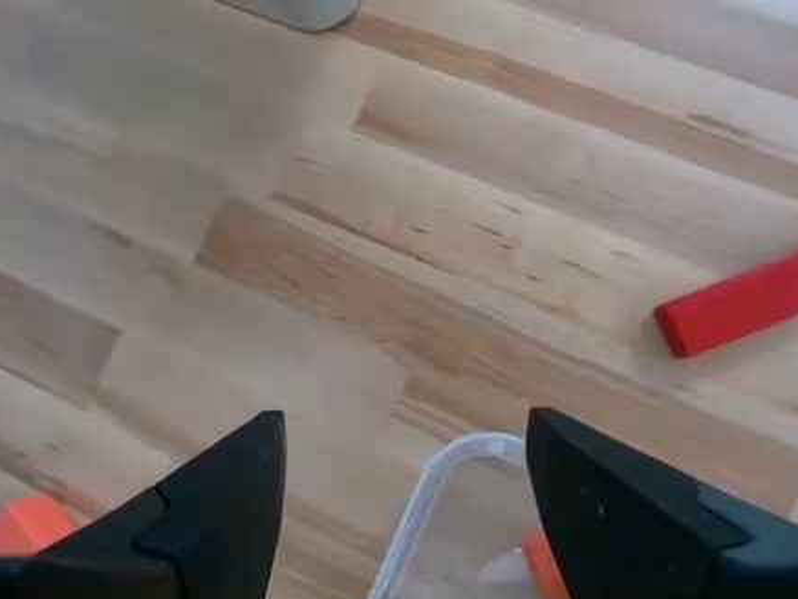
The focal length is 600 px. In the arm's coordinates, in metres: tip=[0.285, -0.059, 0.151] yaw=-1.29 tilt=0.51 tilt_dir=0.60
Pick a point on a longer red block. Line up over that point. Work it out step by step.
Longer red block: pixel (787, 286)
Where the gripper would land: (445, 416)
Offset right in the image ≈ 0.143 m
Offset up in the image ≈ 0.055 m
Image right, in the arm's axes = (cos(yaw), sin(yaw)) = (cos(-1.29), sin(-1.29)) = (0.277, -0.961)
Image up, in the arm's axes = (-sin(yaw), cos(yaw)) = (0.961, 0.277)
Move = offset right × image right + offset up × image up = 0.143 × (0.277, -0.961) + 0.055 × (0.961, 0.277) = (0.092, -0.122) m
Goal = tip + move = (0.285, -0.059) + (0.092, -0.122) = (0.377, -0.181) m
Distance to move = √(0.092² + (-0.122)²) = 0.153 m
Lined up to begin with (within 0.02 m)? 0.153 ≥ 0.02, so no
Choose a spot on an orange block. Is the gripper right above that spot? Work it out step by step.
Orange block: pixel (30, 522)
Where the gripper would land: (445, 416)
Offset right in the image ≈ -0.181 m
Offset up in the image ≈ -0.048 m
Image right, in the arm's axes = (cos(yaw), sin(yaw)) = (cos(-1.29), sin(-1.29)) = (0.277, -0.961)
Image up, in the arm's axes = (-sin(yaw), cos(yaw)) = (0.961, 0.277)
Move = offset right × image right + offset up × image up = -0.181 × (0.277, -0.961) + (-0.048) × (0.961, 0.277) = (-0.096, 0.161) m
Goal = tip + move = (0.285, -0.059) + (-0.096, 0.161) = (0.189, 0.102) m
Distance to move = √((-0.096)² + 0.161²) = 0.187 m
Lined up (within 0.02 m)? 0.187 ≥ 0.02, so no
